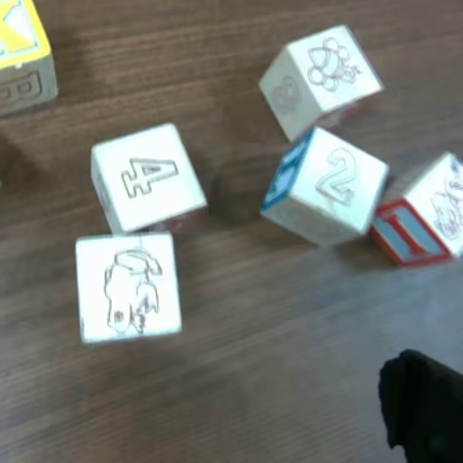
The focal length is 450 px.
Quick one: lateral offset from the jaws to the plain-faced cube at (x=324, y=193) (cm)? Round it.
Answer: right: 5
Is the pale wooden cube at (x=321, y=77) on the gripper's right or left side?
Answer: right
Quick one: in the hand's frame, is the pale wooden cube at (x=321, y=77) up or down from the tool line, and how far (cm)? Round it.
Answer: up: 5
